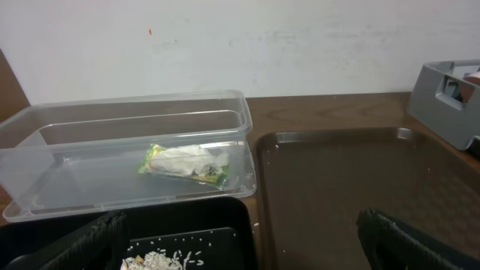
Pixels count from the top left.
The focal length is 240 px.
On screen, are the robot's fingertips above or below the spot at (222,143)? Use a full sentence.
In the image, the robot's fingertips are below the spot at (222,143).
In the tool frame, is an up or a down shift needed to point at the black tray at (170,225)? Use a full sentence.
To aim directly at the black tray at (170,225), the end effector must shift, in its own frame, down.
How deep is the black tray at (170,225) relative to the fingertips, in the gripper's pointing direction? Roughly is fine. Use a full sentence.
Depth-wise, along the approach, the black tray at (170,225) lies in front of the fingers by 13 centimeters.
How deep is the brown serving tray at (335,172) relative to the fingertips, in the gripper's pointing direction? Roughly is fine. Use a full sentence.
Depth-wise, along the approach, the brown serving tray at (335,172) lies in front of the fingers by 23 centimeters.
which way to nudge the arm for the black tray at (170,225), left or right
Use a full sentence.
With the gripper as reference, the black tray at (170,225) sits to the left.
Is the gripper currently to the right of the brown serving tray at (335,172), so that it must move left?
No.
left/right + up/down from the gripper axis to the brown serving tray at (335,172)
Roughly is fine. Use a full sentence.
The sideways and vertical offset from the gripper's axis to the brown serving tray at (335,172) is 14 centimeters to the right and 13 centimeters down.
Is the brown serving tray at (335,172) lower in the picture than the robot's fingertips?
No.
